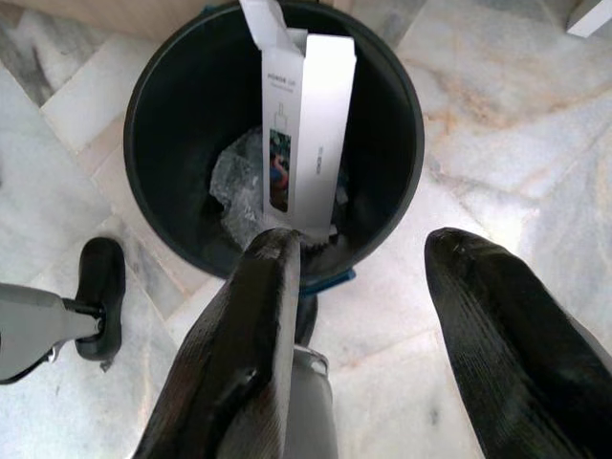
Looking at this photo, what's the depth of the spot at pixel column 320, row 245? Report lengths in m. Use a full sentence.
Measured from the camera, the spot at pixel column 320, row 245 is 0.595 meters away.
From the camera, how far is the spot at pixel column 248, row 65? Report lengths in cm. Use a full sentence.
The range from the camera to the spot at pixel column 248, row 65 is 46.4 centimeters.
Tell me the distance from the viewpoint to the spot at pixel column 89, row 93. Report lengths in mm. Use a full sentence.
Measured from the camera, the spot at pixel column 89, row 93 is 675 millimeters away.
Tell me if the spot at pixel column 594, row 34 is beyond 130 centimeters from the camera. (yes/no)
no
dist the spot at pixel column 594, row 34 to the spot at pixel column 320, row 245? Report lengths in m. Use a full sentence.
The Euclidean distance from the spot at pixel column 594, row 34 to the spot at pixel column 320, row 245 measures 0.612 meters.
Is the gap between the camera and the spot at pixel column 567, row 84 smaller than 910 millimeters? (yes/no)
yes
